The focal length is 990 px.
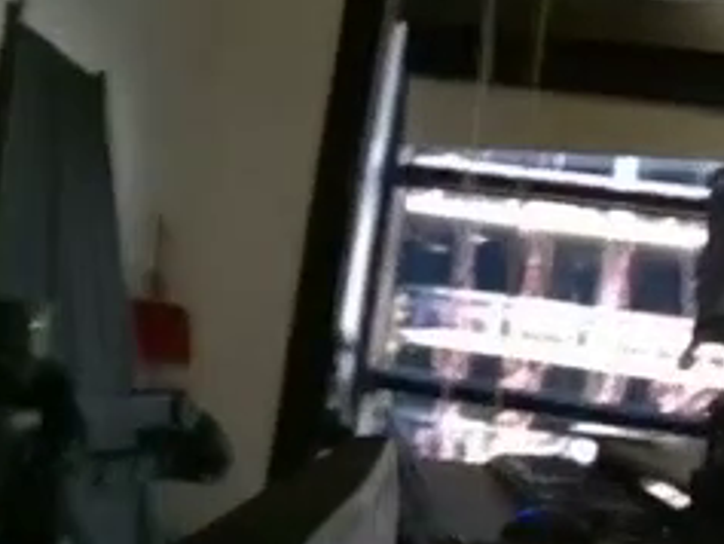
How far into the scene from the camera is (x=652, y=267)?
3.123 meters

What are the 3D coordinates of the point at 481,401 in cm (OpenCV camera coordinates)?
(40.7, 43.6, 331.4)

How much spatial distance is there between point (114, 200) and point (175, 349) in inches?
21.74

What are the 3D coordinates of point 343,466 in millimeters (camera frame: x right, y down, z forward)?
(-1, 19, 98)

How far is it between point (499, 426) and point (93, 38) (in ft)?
5.581

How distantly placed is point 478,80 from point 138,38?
106.4 centimetres

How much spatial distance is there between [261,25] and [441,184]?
78.4 cm

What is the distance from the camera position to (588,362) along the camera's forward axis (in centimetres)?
318.7

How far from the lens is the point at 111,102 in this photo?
315.8cm

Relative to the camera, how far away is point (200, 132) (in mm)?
3473

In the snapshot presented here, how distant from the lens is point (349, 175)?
0.841m

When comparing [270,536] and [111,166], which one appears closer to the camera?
[270,536]

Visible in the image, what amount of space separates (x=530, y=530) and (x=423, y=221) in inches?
90.17

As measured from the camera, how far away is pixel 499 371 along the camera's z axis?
3.300 metres

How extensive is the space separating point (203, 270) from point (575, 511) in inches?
92.88

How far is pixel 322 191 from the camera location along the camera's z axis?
847 millimetres

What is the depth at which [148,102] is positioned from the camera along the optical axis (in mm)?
3307

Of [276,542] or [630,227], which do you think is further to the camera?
[630,227]

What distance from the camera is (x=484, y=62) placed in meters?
3.352

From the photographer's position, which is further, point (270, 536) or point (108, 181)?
point (108, 181)

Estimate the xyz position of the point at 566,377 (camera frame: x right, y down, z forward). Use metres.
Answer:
(0.679, 0.348, 3.210)
